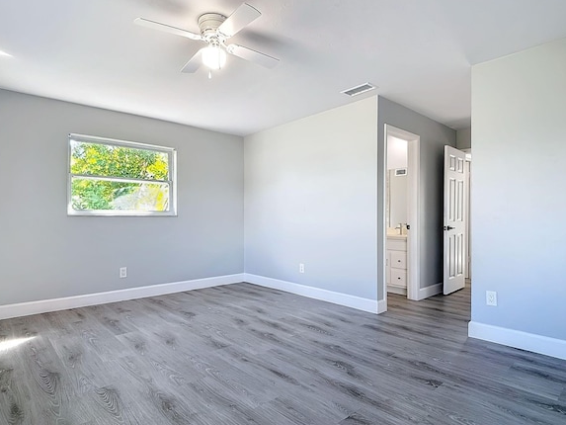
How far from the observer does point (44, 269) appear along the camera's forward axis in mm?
3799

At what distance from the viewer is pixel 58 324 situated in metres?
3.34

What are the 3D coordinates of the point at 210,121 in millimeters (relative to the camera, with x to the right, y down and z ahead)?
(-1022, -1291, 4773)

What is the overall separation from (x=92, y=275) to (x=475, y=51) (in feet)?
15.2

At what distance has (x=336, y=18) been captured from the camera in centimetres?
228

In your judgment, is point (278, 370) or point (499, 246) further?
point (499, 246)

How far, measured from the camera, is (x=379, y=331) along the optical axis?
3.21 metres

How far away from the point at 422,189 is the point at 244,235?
284 cm

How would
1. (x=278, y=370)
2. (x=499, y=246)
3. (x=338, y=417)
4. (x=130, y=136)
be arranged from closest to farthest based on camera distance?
(x=338, y=417), (x=278, y=370), (x=499, y=246), (x=130, y=136)

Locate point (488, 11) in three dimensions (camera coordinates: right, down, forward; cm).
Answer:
(133, -130, 221)

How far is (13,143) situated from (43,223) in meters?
0.91

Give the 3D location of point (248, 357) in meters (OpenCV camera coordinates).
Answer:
(-0.27, 1.11, 2.60)

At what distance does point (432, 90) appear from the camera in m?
3.63

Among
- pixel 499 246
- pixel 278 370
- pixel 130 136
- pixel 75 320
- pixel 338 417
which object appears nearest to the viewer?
pixel 338 417

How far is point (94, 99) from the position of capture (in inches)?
152

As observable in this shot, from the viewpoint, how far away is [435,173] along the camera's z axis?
4.84m

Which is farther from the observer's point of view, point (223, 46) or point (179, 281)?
point (179, 281)

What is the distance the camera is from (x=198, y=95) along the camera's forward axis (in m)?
3.72

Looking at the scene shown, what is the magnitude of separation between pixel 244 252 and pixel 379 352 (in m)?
3.34

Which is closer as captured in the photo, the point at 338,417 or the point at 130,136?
the point at 338,417

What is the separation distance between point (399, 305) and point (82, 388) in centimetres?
339

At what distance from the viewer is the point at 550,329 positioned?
8.69 feet

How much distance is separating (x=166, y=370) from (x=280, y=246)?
2.86 meters
